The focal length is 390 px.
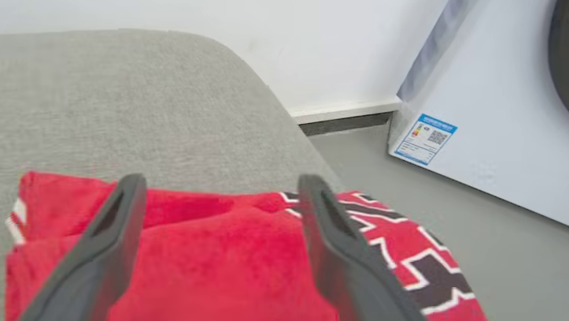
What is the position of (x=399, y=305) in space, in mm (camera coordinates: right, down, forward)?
(19, 25, 69)

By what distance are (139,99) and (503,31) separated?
0.628 metres

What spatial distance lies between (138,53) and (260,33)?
1.043 ft

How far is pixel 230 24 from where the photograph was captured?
1.881 ft

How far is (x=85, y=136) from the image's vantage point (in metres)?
0.232

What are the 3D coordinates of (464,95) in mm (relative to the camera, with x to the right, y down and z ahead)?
(314, -115, 742)

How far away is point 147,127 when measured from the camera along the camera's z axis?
0.259 meters

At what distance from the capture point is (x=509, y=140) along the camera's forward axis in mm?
755

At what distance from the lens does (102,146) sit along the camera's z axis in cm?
23.0

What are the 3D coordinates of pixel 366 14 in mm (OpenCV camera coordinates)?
(135, -247, 684)

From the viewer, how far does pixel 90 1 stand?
0.451m

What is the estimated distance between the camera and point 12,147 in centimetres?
20.5

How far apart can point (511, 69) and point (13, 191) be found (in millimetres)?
763

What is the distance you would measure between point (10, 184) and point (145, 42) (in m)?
0.198

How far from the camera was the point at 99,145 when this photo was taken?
230 mm

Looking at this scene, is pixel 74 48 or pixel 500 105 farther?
pixel 500 105

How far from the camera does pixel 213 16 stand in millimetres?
550

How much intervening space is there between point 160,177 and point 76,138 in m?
0.061

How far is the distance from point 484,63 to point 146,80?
614mm
